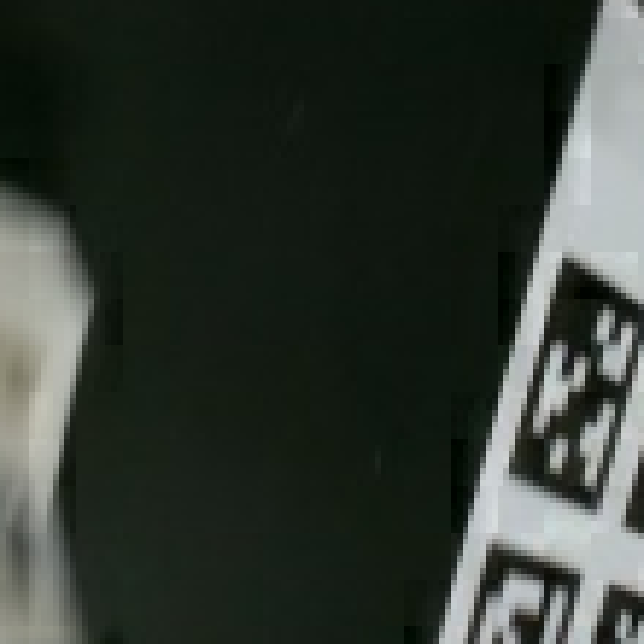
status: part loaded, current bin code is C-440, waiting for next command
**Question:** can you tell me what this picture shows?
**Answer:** a pale, blurry object at the left edge and a white surface with black and white square markers on the right, against a dark background.

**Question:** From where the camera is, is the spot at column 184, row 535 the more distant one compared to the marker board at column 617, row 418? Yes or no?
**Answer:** No

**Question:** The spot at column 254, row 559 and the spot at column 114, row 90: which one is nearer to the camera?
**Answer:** spot at column 114, row 90

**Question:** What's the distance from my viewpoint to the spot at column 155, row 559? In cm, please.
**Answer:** 26.4

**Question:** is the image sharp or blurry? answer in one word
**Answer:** blurry

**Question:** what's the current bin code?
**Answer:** it's C-440

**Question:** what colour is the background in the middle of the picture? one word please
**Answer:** black

